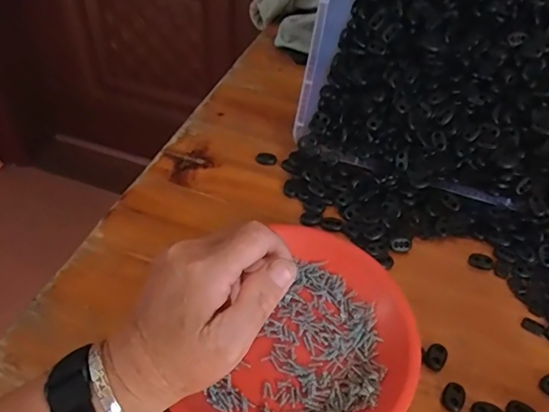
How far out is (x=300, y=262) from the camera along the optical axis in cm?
42.4

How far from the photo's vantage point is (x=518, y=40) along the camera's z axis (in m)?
0.484

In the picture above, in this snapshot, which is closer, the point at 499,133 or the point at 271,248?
the point at 271,248

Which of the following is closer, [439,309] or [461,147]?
[439,309]

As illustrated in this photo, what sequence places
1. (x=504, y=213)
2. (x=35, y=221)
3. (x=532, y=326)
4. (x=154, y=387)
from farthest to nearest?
1. (x=35, y=221)
2. (x=504, y=213)
3. (x=532, y=326)
4. (x=154, y=387)

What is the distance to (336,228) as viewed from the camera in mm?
467

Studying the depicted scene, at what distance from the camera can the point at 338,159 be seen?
0.510m

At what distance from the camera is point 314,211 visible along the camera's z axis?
478 mm

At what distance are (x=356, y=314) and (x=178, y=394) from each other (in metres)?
0.174

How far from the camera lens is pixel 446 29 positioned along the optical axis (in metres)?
0.497

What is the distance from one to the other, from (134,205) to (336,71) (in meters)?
0.253

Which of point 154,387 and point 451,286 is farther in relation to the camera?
point 451,286

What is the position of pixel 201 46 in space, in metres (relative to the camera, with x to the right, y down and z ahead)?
(-0.202, -0.444, 1.338)

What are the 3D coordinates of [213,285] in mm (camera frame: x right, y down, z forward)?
(-33, 43, 259)

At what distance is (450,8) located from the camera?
504 mm

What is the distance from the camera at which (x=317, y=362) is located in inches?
14.45

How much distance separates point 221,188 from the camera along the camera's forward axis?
497 mm

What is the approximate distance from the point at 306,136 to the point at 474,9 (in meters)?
0.213

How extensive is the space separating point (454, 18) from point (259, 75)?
248 millimetres

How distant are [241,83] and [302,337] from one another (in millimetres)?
356

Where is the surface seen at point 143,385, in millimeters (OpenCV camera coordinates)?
(-72, 98, 264)

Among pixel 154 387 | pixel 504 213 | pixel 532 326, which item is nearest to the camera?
pixel 154 387

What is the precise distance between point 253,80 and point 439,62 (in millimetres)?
238
